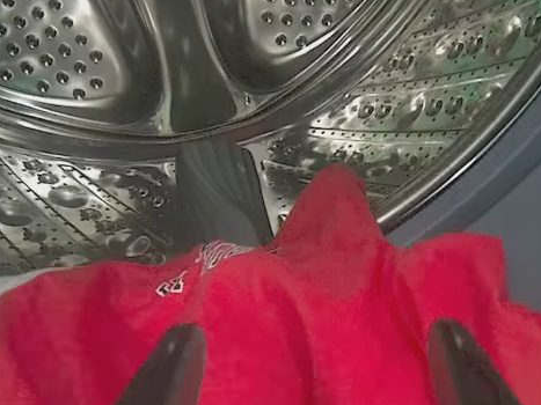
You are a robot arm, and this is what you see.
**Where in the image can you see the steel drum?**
(37, 15)

